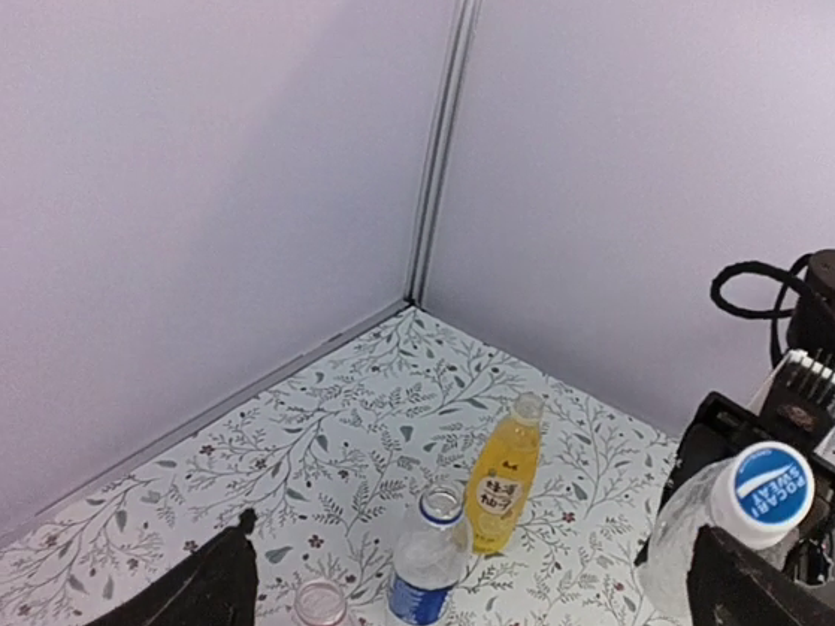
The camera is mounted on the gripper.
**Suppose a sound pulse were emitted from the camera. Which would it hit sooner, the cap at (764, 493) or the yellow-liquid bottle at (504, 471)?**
the cap

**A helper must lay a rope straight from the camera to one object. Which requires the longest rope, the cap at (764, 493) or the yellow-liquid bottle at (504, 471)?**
the yellow-liquid bottle

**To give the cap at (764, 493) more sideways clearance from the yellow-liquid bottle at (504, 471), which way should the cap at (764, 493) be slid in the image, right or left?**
right

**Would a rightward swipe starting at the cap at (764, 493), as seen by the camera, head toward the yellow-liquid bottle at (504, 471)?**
no

